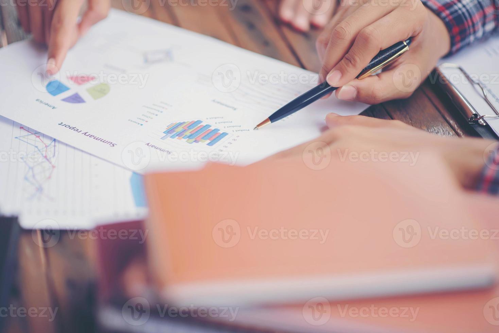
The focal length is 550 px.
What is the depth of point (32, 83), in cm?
44.5
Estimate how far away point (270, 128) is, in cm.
42.7
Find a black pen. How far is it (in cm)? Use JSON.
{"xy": [328, 88], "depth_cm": 43.8}
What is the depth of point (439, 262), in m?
0.290
